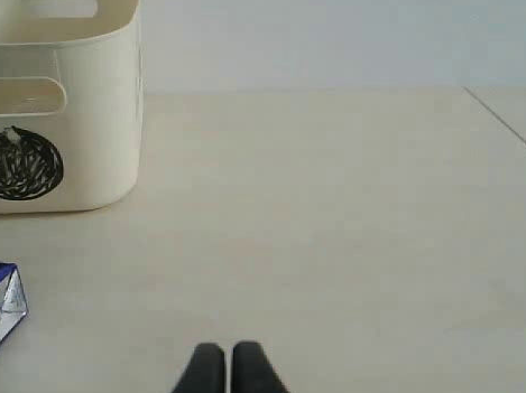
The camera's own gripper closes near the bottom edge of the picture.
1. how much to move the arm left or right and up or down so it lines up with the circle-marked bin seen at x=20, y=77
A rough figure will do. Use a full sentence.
Depth aside, aligning with the circle-marked bin seen at x=20, y=77 needs a move of 14 cm left and 4 cm up.
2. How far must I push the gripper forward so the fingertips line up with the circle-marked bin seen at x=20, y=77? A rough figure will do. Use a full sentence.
Along the gripper's pointing direction, the circle-marked bin seen at x=20, y=77 lies ahead of the fingertips by 29 cm.
